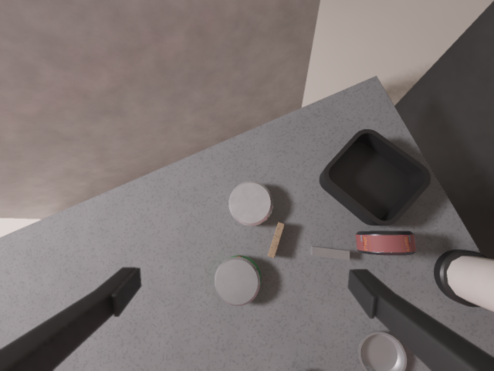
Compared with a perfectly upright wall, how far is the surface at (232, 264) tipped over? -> 89 degrees
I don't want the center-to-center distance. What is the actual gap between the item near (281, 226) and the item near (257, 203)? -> 0.021m
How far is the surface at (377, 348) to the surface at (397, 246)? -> 0.193m
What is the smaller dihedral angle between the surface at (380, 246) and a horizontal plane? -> 30 degrees
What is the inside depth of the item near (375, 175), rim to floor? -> 0.047m
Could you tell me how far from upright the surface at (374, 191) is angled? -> 90 degrees
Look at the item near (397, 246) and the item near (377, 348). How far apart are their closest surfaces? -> 0.132m
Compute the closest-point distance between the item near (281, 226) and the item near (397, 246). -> 0.122m
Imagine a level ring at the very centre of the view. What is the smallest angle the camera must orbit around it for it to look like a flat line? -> 77 degrees
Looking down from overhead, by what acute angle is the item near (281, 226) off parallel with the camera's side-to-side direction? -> 71 degrees
